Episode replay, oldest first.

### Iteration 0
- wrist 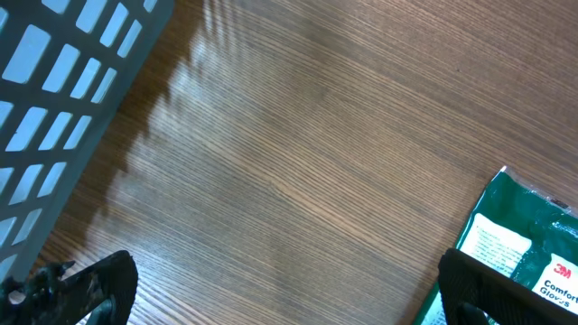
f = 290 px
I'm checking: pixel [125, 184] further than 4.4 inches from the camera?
Yep.

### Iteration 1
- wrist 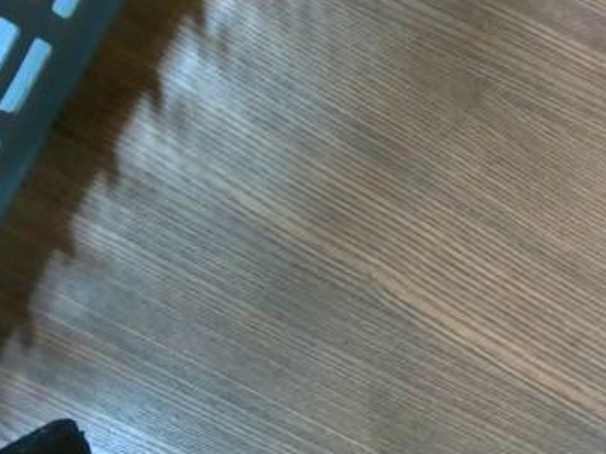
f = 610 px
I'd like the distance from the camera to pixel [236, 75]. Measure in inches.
10.3 inches.
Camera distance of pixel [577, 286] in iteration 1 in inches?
9.3 inches.
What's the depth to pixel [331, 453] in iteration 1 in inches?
9.9 inches.
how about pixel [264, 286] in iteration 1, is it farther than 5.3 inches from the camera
Yep.
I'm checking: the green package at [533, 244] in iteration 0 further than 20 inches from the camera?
Nope.
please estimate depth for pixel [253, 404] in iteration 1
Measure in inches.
10.2 inches.
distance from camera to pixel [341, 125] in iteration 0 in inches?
10.1 inches.
